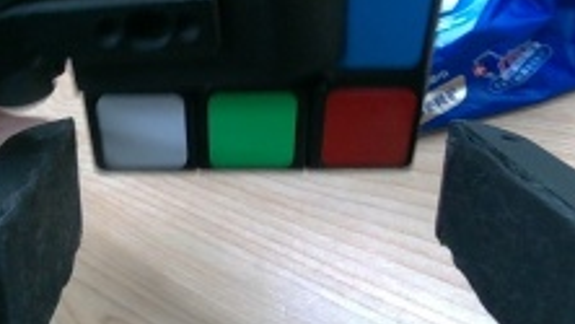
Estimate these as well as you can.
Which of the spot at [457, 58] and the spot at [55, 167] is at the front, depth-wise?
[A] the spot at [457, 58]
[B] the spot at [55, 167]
B
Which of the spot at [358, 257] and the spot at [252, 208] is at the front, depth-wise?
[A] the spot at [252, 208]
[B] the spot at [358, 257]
B
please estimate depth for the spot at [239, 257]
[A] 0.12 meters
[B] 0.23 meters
B
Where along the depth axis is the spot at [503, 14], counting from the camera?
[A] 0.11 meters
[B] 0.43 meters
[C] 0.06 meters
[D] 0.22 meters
D
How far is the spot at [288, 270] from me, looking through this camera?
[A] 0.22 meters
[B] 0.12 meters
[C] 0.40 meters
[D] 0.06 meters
A
